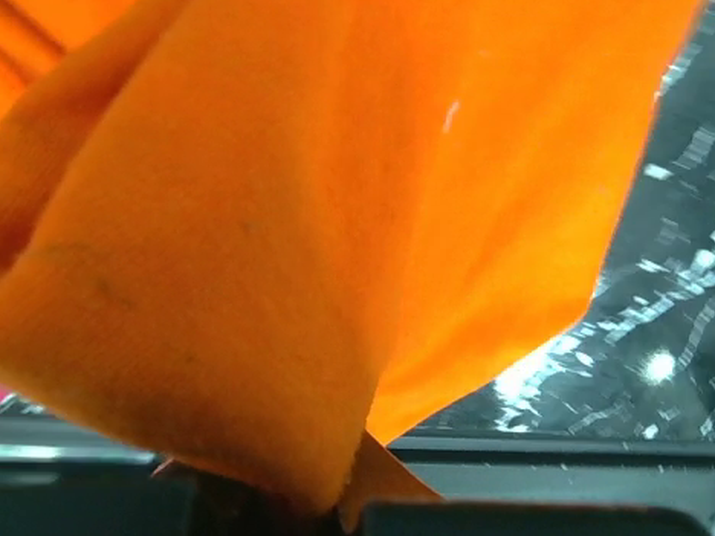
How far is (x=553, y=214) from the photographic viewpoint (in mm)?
205

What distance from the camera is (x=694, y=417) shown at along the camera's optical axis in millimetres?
412

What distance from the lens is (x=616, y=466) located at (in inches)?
17.71

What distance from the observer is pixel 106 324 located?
70 millimetres

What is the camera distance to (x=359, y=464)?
0.086m

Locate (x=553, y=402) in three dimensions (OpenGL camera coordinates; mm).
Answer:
(119, -83, -370)

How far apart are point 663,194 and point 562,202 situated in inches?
3.25

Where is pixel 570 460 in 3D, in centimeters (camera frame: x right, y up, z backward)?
(15.3, -13.9, -43.4)

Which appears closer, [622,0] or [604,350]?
[622,0]

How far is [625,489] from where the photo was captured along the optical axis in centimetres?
47.3

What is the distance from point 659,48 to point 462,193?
0.248 ft

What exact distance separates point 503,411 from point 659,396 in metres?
0.100

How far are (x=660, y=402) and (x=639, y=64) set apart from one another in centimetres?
27.0

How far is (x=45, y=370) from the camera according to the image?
68mm

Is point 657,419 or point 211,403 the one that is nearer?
point 211,403

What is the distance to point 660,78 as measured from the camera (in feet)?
0.655
